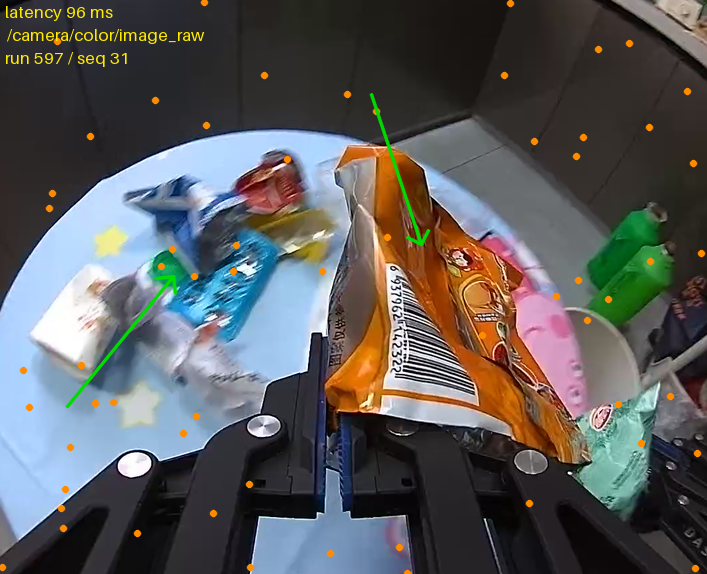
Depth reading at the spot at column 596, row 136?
45.9 inches.
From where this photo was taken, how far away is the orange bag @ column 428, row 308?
4.2 inches.
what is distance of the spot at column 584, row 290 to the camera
46.1 inches.
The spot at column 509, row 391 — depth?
4.2 inches.
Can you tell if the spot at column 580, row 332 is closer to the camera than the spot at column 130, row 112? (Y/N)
Y.
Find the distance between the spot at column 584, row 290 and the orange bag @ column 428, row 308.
50.7 inches.
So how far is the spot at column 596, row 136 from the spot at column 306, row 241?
50.2 inches.
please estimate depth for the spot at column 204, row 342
11.0 inches.
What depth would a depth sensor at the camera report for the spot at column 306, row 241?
14.7 inches.
